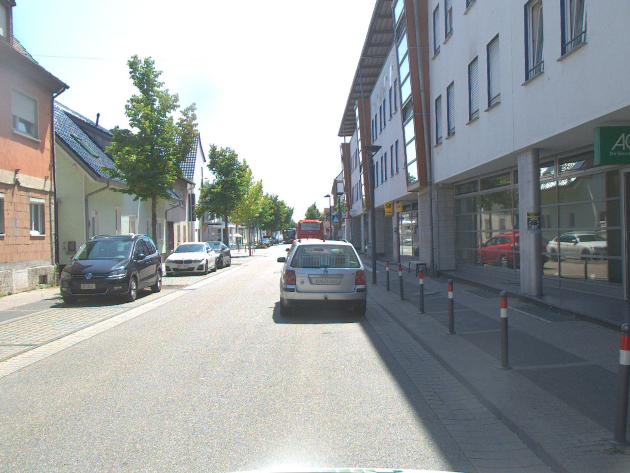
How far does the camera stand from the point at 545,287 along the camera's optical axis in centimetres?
1289

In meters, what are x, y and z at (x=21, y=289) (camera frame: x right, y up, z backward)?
(-9.25, -1.61, -20.15)

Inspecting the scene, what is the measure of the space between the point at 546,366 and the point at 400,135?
22.6 metres

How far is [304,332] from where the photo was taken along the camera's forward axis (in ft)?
33.7

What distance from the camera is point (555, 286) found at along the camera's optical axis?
13.9 m

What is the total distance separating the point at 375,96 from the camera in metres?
38.6

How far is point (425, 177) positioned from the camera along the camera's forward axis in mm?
21675

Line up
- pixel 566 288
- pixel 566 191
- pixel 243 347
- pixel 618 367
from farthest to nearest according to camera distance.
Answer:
1. pixel 566 191
2. pixel 566 288
3. pixel 243 347
4. pixel 618 367

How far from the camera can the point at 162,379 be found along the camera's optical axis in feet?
23.0

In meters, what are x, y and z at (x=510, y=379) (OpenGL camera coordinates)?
(2.07, -1.45, -6.75)

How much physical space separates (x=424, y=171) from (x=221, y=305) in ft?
32.3

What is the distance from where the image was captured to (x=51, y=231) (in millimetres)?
22872

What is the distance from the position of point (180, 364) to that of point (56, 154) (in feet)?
69.2

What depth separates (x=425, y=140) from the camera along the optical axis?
71.0 ft

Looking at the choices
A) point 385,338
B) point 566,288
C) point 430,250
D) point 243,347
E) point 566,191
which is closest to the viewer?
point 243,347

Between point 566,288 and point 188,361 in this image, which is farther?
point 566,288

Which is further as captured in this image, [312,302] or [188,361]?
[312,302]

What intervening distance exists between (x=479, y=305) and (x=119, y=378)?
7775 mm

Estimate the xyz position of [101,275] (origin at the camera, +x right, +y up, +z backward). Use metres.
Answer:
(-5.41, -0.94, -16.17)

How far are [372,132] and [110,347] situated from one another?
33.3 meters

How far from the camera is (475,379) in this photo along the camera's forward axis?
22.5 feet

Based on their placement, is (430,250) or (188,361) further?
(430,250)

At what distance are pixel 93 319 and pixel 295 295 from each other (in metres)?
4.48
